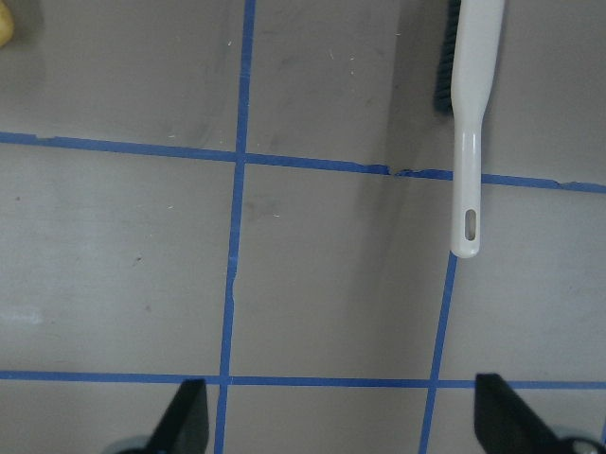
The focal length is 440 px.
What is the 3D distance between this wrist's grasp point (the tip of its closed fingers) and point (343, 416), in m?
0.380

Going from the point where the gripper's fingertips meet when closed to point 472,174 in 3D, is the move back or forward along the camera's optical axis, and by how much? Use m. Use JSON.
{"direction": "forward", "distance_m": 0.235}

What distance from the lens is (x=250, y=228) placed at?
45.0 centimetres

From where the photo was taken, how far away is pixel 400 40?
434 millimetres

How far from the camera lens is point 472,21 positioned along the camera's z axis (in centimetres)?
38.7

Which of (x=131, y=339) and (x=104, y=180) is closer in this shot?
(x=104, y=180)

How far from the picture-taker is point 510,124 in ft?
1.519

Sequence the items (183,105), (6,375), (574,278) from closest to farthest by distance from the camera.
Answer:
(183,105)
(6,375)
(574,278)

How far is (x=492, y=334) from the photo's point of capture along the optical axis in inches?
19.97

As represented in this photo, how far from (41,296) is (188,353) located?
0.157 m

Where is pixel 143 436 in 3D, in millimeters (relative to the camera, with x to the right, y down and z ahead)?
(-176, 228, 480)

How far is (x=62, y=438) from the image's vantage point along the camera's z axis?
469 millimetres

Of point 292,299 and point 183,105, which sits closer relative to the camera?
point 183,105

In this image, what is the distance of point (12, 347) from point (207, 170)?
26.9cm

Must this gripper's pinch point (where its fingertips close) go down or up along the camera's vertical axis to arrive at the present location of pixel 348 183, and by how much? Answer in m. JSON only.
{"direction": "up", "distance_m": 0.104}

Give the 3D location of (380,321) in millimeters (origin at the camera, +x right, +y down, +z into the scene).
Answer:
(84, 103, 487)

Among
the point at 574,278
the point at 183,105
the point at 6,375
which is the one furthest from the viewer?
the point at 574,278

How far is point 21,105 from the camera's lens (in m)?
0.404

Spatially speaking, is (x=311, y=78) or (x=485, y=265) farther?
(x=485, y=265)

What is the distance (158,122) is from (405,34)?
0.841 feet

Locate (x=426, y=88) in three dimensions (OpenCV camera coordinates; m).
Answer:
(0.124, -0.143, 0.446)

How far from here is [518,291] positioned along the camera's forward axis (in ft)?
1.643

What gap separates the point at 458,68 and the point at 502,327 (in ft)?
0.971

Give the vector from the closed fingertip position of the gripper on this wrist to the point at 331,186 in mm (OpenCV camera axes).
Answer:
(16, -101, 292)

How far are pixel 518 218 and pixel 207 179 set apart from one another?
0.337 m

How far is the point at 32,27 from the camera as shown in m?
0.393

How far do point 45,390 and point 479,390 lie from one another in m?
0.469
